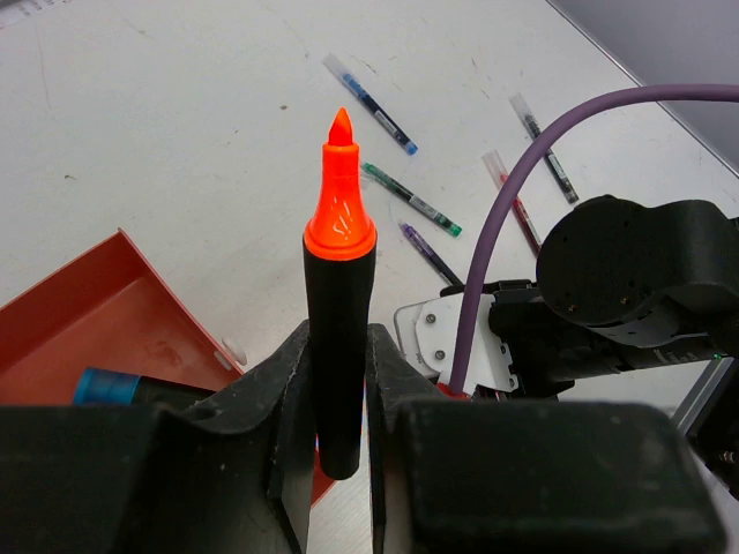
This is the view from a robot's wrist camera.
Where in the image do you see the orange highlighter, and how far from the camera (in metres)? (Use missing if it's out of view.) column 338, row 289, 0.104 m
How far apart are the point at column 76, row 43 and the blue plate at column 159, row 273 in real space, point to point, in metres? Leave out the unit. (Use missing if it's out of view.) missing
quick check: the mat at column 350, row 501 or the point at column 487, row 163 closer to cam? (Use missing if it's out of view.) missing
